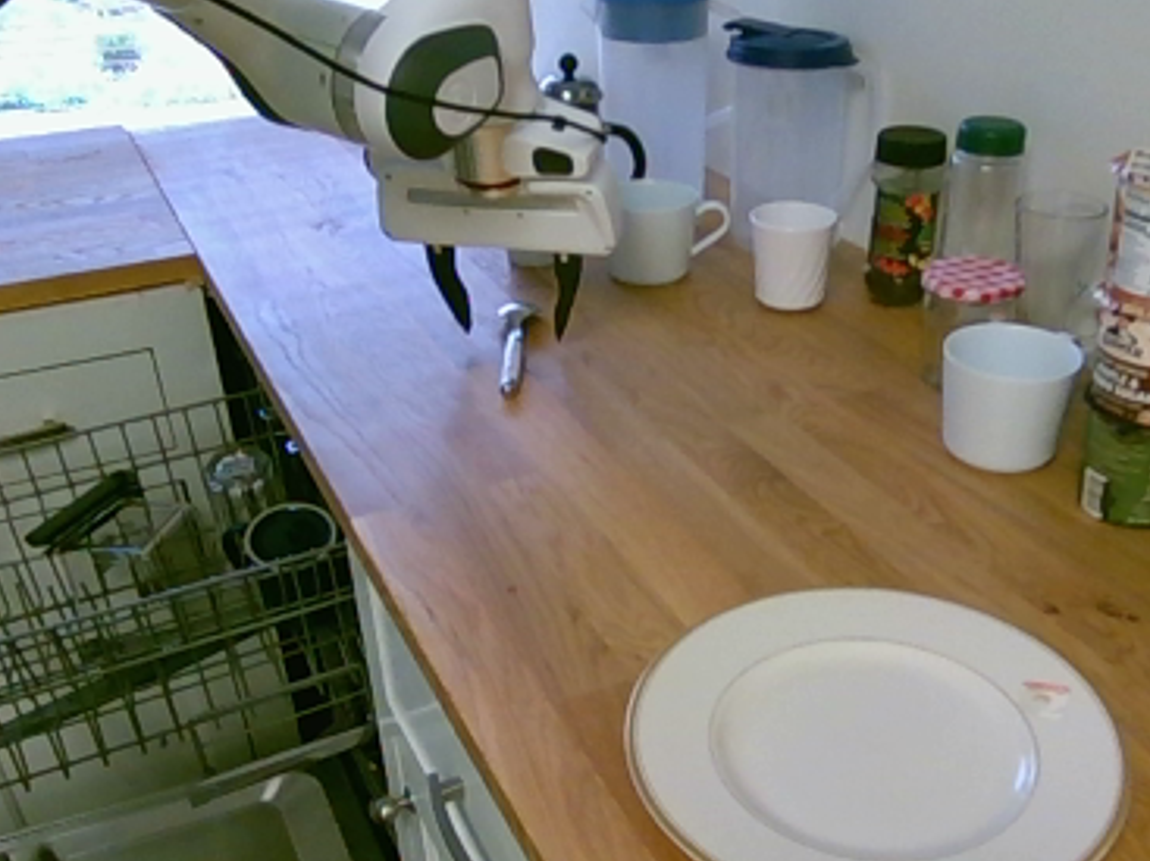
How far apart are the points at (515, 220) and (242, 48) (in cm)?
24.6
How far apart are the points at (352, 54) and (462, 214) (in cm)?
20.2
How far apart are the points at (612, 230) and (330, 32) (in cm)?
26.0
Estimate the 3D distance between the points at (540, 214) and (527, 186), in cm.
2.9
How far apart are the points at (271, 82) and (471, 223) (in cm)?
20.2
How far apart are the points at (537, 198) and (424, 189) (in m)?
0.093
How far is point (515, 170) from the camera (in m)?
0.935
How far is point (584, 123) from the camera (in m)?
0.955
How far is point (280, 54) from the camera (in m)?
0.832
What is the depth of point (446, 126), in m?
0.831
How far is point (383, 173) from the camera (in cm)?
98.1
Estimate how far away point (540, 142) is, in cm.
92.6
